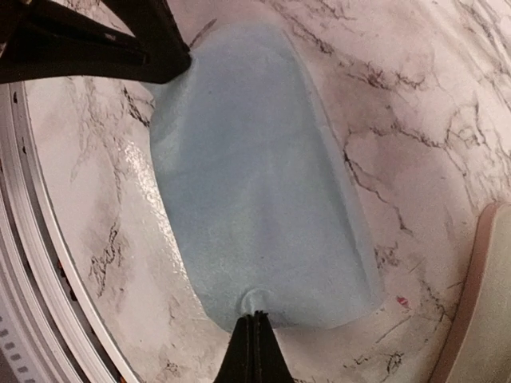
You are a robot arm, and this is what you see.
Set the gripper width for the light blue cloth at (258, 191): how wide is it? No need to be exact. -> About 9 cm
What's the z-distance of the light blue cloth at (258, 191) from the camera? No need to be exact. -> About 12 cm
